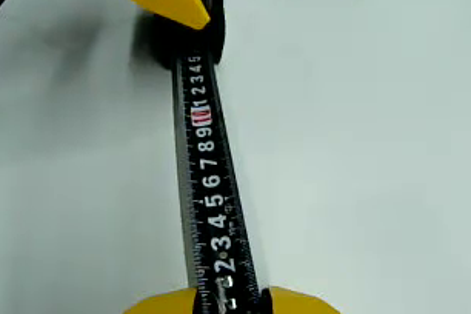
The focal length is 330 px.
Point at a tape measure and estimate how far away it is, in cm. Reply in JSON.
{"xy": [214, 222], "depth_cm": 12.9}
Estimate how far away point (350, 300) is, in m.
0.126
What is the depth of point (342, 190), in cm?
16.2
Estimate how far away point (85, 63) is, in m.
0.221
